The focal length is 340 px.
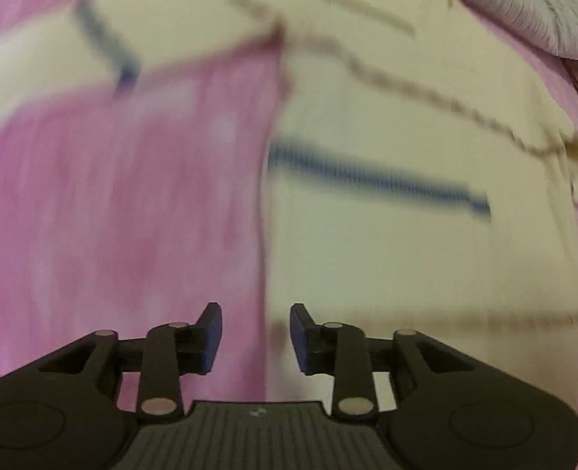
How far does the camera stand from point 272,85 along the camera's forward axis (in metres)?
0.252

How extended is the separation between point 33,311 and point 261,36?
0.279 meters

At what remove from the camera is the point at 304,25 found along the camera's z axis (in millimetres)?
285

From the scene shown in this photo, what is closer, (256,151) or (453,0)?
(256,151)

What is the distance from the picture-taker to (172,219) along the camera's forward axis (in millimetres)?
199

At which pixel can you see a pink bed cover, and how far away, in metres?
[84, 212], 0.181 metres

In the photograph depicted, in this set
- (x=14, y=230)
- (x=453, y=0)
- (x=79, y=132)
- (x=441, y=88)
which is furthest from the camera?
(x=453, y=0)

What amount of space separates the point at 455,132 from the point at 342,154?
0.144m

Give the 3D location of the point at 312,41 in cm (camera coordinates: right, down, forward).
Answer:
(2.6, -18.0, 28.1)

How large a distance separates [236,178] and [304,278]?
7.9 centimetres

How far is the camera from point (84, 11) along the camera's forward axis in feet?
0.731

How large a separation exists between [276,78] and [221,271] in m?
0.163

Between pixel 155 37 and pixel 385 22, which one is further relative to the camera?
pixel 385 22

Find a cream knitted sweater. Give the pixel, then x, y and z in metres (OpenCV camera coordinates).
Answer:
[399,235], at (0.079, 0.000, 0.233)

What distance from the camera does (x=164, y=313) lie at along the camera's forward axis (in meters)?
0.181

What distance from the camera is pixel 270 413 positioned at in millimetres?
62

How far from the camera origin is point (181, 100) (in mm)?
225

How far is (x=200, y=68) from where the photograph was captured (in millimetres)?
239

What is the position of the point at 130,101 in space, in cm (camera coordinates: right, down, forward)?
(-11.2, -9.7, 21.3)
